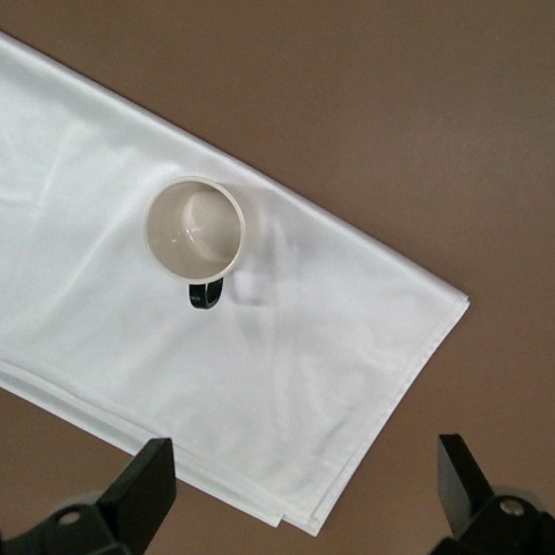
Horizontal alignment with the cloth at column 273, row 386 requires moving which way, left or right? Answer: left
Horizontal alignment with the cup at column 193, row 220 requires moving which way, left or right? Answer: left
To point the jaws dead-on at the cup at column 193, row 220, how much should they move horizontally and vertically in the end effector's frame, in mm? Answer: left: 140mm, up: 86mm
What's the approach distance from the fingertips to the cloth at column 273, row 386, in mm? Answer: 337mm
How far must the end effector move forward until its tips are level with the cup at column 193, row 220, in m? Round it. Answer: 0.33m
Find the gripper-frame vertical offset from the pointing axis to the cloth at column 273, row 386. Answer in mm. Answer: down: 102mm
